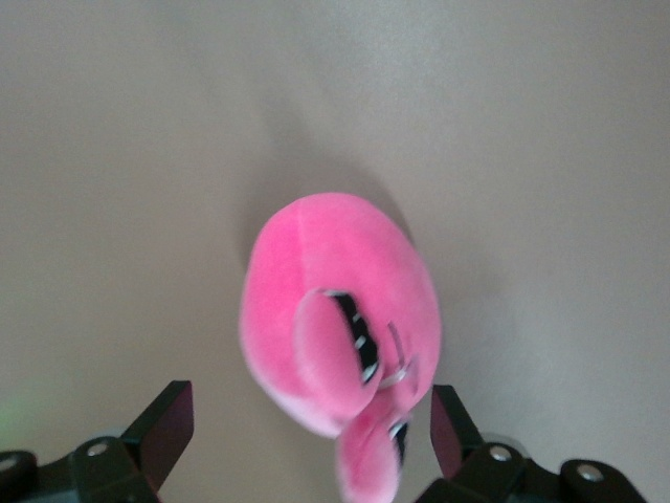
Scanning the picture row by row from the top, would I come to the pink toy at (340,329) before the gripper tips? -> yes
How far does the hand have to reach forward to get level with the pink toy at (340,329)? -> 29 millimeters
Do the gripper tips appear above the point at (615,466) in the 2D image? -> yes
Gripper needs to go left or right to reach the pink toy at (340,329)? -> right
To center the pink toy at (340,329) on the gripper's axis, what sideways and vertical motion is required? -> right: 11 millimeters; up: 25 millimeters
